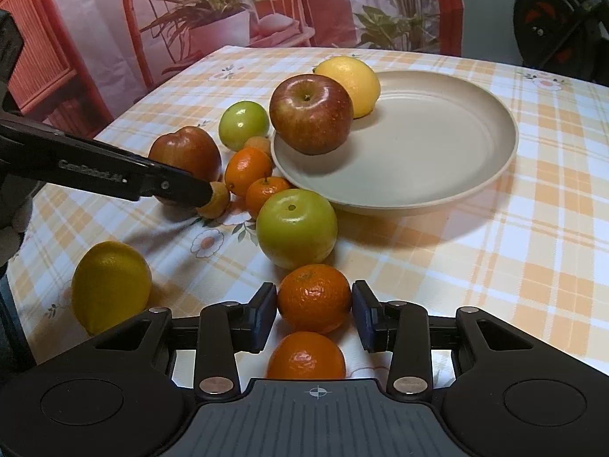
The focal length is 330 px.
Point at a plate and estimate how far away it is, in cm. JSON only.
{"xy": [435, 138], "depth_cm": 25.3}
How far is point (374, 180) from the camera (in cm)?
23.5
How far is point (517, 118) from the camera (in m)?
0.259
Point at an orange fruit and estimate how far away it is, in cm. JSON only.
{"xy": [306, 354], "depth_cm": 11.6}
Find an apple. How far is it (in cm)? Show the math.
Location: (310, 109)
Edge pixels: (269, 114), (353, 114)
Size in pixels = 353 − 269 = 84 px
Real size ≈ 6.3 cm
Depth = focal length × real size ÷ size in pixels = 330 × 6.3 ÷ 84 = 24.8 cm
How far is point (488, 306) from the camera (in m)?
0.154
